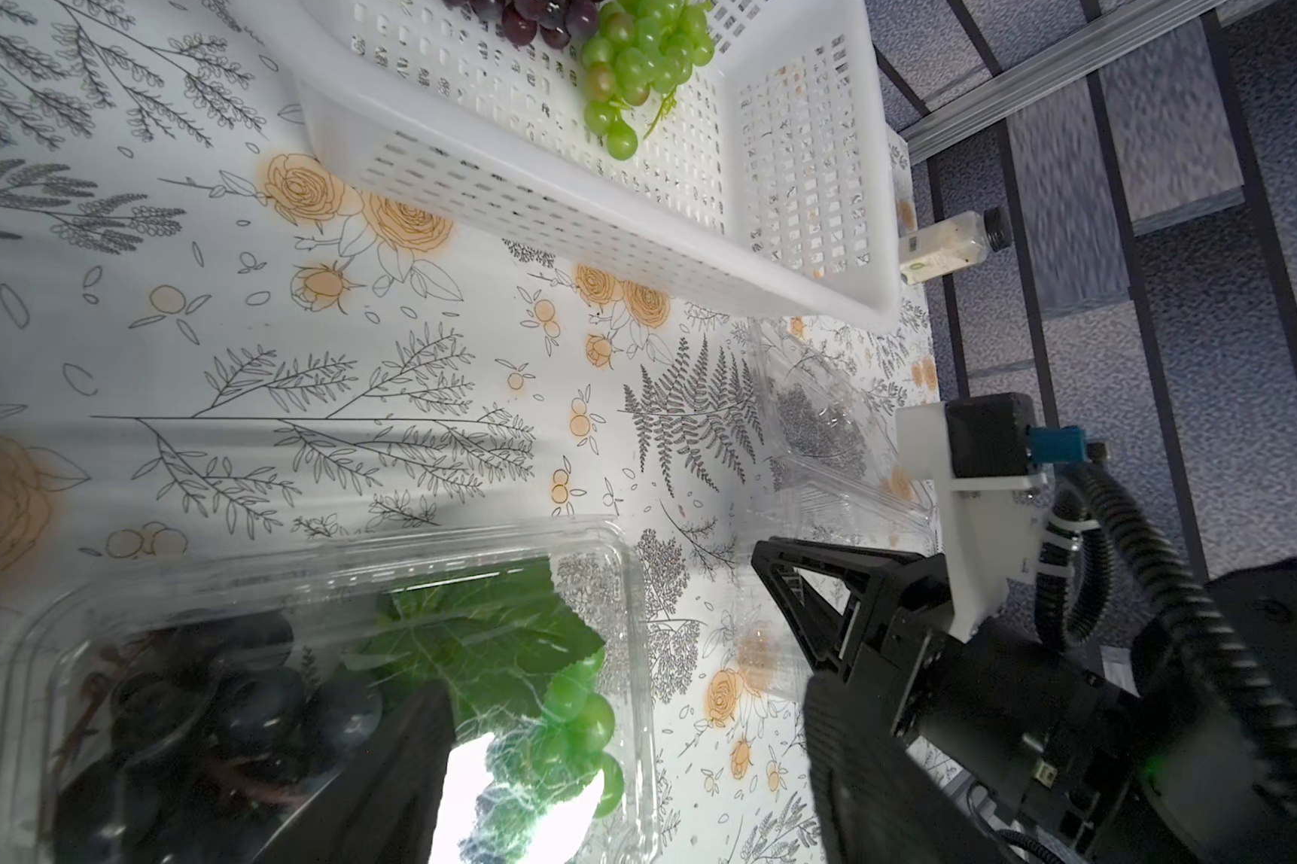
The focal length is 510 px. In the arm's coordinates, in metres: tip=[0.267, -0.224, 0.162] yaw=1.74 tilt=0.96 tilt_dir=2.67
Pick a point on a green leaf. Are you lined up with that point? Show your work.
Green leaf: at (486, 634)
Going straight down, the gripper lands at: (427, 633)
Error right in the image ≈ 0.017 m
Error up in the image ≈ -0.001 m
Image right, in the arm's axes = (cos(yaw), sin(yaw)) = (cos(1.74), sin(1.74)) = (-0.168, 0.986)
Image up, in the arm's axes = (-sin(yaw), cos(yaw)) = (-0.986, -0.168)
Move = error right × image right + error up × image up = 0.017 × (-0.168, 0.986) + (-0.001) × (-0.986, -0.168) = (-0.002, 0.017) m
Goal = tip + move = (0.267, -0.224) + (-0.002, 0.017) = (0.265, -0.207) m
Distance to move = √((-0.002)² + 0.017²) = 0.017 m
Lined up (within 0.02 m)? 0.017 < 0.02, so yes
